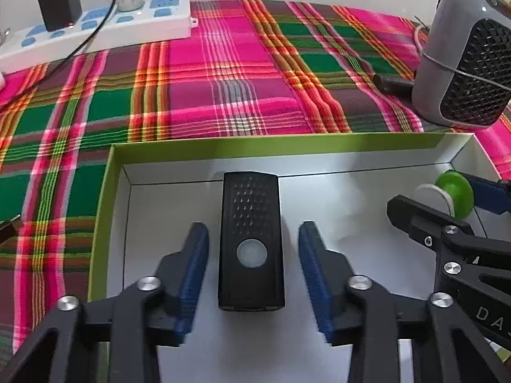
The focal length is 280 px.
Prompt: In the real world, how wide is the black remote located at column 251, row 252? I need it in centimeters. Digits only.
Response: 2.5

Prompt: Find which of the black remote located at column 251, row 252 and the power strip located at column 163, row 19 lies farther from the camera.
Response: power strip

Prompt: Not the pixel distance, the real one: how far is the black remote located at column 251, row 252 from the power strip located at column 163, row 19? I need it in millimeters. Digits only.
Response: 239

